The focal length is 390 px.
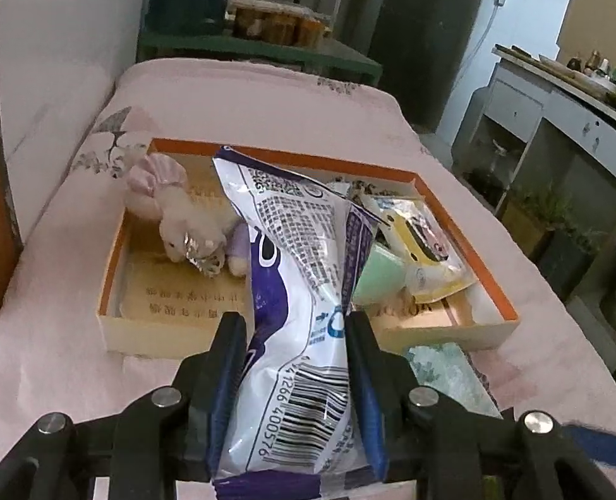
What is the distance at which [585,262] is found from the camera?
1.113 meters

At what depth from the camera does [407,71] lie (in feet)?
7.276

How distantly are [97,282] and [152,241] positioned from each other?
0.055 metres

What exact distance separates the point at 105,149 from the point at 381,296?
33.2 centimetres

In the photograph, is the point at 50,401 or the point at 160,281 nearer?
the point at 50,401

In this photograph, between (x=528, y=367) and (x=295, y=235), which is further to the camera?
(x=528, y=367)

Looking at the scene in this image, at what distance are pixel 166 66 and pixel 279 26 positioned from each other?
0.602 metres

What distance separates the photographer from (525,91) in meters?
1.292

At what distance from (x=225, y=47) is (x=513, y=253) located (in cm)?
100.6

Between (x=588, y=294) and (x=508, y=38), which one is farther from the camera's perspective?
(x=508, y=38)

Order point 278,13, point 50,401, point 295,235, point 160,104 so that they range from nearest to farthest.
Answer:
1. point 295,235
2. point 50,401
3. point 160,104
4. point 278,13

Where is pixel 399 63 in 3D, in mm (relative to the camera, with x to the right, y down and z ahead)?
(579, -1148, 2167)

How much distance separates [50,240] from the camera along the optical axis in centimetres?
26.0

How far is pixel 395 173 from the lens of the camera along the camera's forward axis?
431 millimetres

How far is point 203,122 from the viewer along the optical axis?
49.0cm

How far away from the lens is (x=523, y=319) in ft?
1.089

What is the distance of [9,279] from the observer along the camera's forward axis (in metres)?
0.224

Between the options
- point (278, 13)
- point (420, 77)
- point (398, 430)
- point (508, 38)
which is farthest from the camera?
point (420, 77)

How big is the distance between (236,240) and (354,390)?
200 millimetres

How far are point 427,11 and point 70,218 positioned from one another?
2.399 m

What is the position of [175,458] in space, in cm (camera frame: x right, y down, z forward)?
(-2.6, 4.2, 6.7)

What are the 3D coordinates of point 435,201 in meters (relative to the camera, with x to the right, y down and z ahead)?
(0.136, -0.051, 0.396)

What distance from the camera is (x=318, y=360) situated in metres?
0.088
